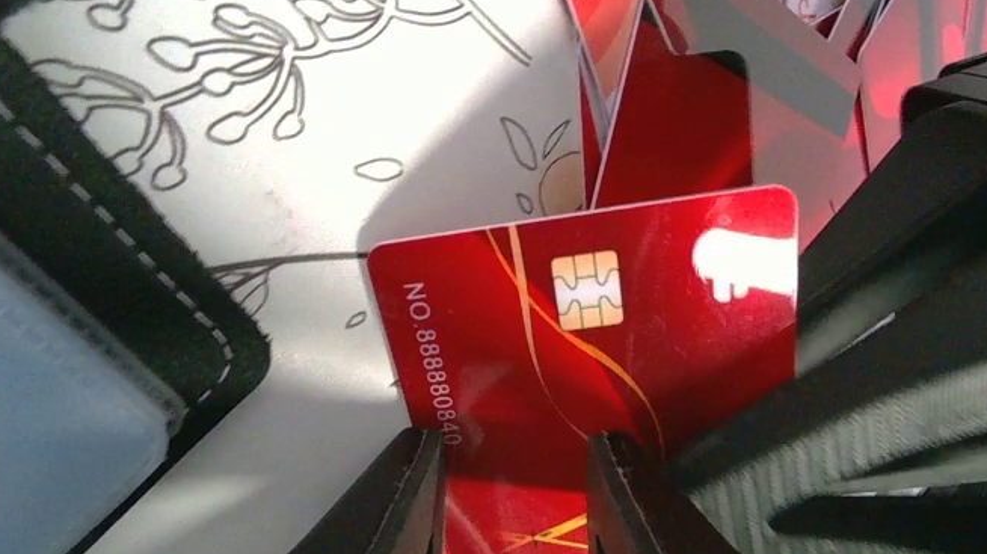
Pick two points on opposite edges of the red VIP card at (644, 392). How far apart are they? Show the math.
Real size ≈ 5.2 cm
Edge pixels: (418, 427), (793, 370)
Size in pixels = √((793 - 418)² + (427 - 370)²) = 379 px
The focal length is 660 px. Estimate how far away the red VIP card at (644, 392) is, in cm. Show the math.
Depth = focal length × real size / size in pixels = 660 × 5.2 / 379 = 9.1 cm
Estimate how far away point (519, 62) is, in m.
0.10
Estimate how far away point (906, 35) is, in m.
0.18
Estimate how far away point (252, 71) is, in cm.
7.0
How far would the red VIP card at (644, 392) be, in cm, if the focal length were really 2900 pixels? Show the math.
Depth = focal length × real size / size in pixels = 2900 × 5.2 / 379 = 39.8 cm
